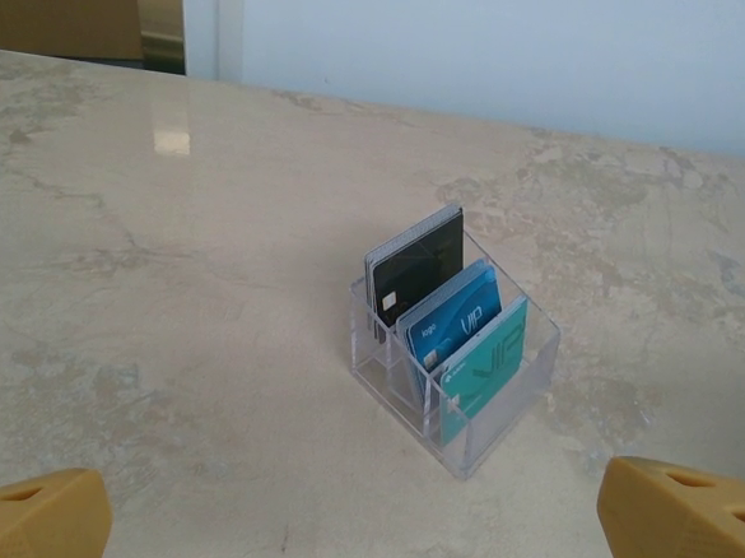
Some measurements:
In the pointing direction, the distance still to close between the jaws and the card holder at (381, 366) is 20 cm.
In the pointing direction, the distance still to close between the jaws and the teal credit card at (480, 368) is 18 cm.
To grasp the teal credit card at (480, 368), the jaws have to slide right.
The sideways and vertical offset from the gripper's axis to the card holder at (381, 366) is 2 cm to the right and 10 cm down.
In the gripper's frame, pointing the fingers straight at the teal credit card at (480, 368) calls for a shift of 8 cm to the right and 9 cm down.
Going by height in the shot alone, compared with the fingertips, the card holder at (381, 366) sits higher.
